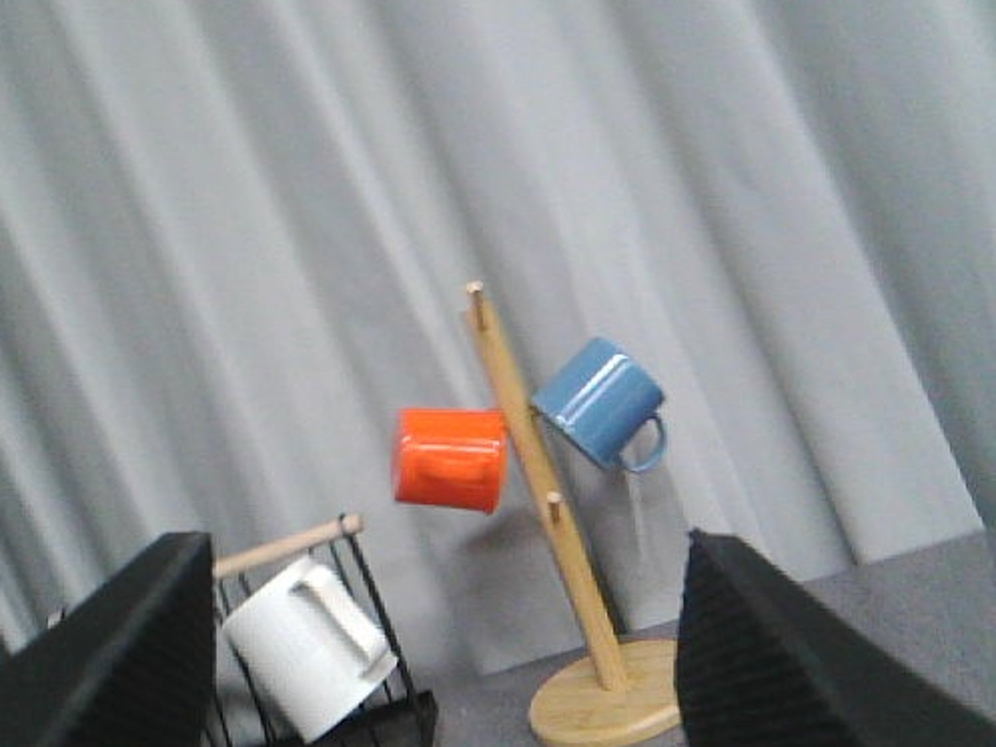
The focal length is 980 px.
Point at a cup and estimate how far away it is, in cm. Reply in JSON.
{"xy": [305, 639], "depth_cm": 66.4}
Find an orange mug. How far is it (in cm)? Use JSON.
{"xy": [447, 449], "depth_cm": 67.4}
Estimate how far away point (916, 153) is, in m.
0.732
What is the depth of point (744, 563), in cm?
10.4
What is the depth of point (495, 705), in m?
0.759
